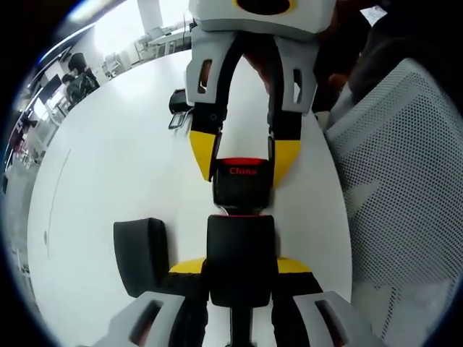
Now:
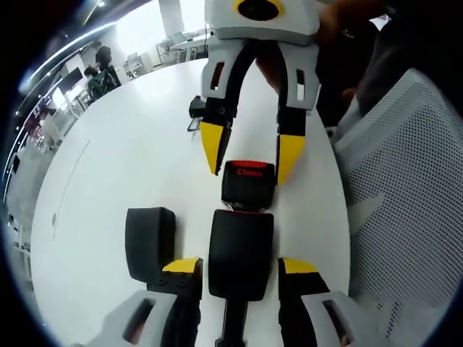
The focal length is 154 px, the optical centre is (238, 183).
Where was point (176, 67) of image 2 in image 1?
[155, 62]
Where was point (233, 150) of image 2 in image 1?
[222, 147]
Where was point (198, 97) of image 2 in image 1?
[179, 92]
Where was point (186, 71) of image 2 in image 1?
[165, 65]
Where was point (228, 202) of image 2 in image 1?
[222, 205]
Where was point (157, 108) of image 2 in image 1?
[137, 106]
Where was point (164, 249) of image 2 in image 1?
[157, 261]
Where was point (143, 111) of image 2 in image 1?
[123, 112]
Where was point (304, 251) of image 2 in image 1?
[304, 248]
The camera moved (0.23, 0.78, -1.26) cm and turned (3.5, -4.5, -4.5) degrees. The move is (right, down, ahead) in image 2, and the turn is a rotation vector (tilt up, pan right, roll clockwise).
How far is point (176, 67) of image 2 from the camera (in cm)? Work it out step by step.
Match in image 1: (155, 62)
Lens distortion: too large to triangulate
Depth ≈ 39.6 cm
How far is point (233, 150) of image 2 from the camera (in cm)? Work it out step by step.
Match in image 1: (222, 147)
Lens distortion: small
With the camera's turn undone = (222, 147) rotated by (-3.5, 4.5, 4.5) degrees = (237, 156)
Shift in y = 156 − 150 = 6 px, too small to triangulate
Depth ≈ 18.9 cm
